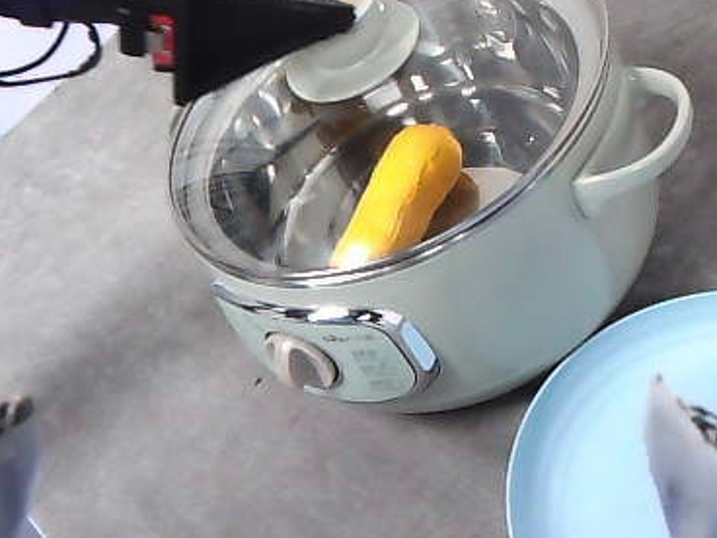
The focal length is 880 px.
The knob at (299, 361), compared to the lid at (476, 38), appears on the left side in the image.
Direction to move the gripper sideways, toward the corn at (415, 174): right.
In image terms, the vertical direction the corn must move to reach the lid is up.
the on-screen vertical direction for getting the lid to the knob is down
